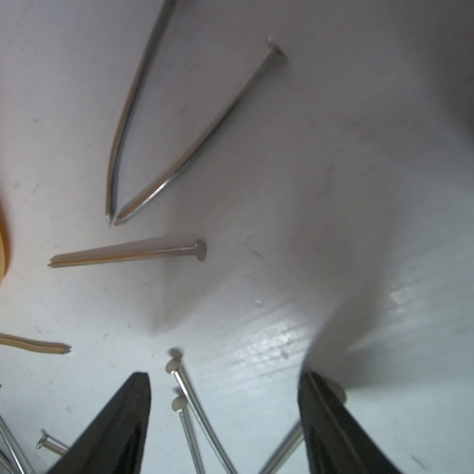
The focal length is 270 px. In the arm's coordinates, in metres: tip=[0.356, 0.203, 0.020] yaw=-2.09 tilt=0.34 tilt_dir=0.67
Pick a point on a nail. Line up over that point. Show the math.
Nail: at (274, 53)
Going straight down, the gripper lands at: (234, 359)
Gap right in the picture ≈ 0.009 m
Gap up in the picture ≈ 0.097 m
Picture right, in the arm's axes = (cos(yaw), sin(yaw)) = (cos(-2.09), sin(-2.09)) = (-0.496, -0.868)
Picture up, in the arm's axes = (-sin(yaw), cos(yaw)) = (0.868, -0.496)
Move = gap right × picture right + gap up × picture up = 0.009 × (-0.496, -0.868) + 0.097 × (0.868, -0.496) = (0.080, -0.056) m
New position = tip + move = (0.356, 0.203) + (0.080, -0.056) = (0.436, 0.147) m
Length of the move = √(0.080² + (-0.056)²) = 0.098 m
Lined up already (within 0.02 m)? 0.098 ≥ 0.02, so no
